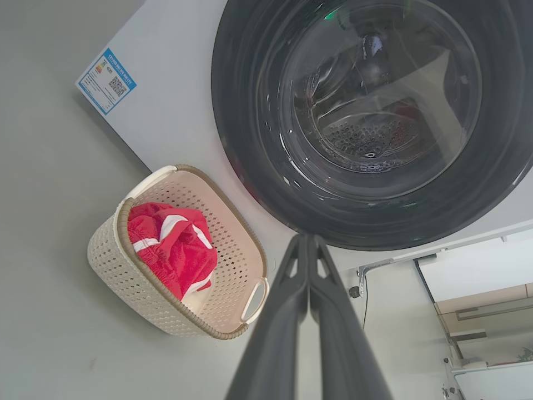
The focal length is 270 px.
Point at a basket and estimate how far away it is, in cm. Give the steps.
Pixel: (210, 313)
Edges: (139, 313), (236, 210)
Size in the image = sqrt((236 - 139)^2 + (313 - 210)^2) = 141 px
Actual size: about 23.3 cm
Depth = focal length * actual size / size in the image = 270 * 23.3 / 141 = 44.6 cm
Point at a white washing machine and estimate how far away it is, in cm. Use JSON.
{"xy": [323, 99], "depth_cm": 42.3}
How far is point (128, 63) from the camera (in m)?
0.401
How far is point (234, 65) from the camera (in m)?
0.360
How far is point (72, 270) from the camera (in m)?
0.385
